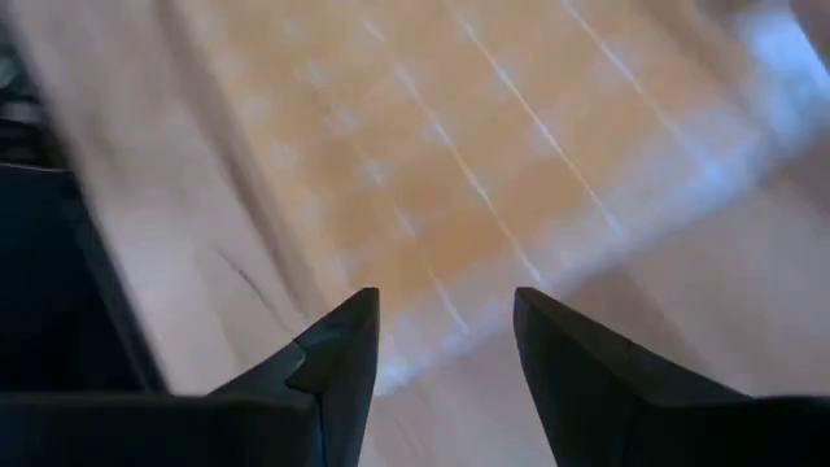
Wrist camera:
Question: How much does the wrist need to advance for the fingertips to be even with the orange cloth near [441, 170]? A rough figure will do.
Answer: Around 0.09 m.

